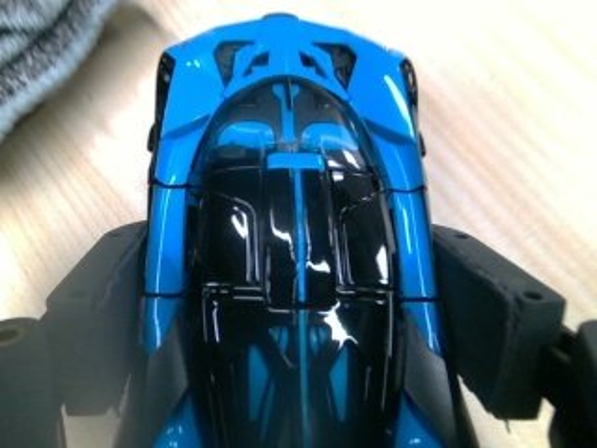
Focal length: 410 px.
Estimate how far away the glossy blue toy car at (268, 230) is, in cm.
8.0
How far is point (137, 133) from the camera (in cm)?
12.7
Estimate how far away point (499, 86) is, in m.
0.13
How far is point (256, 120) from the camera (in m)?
0.08
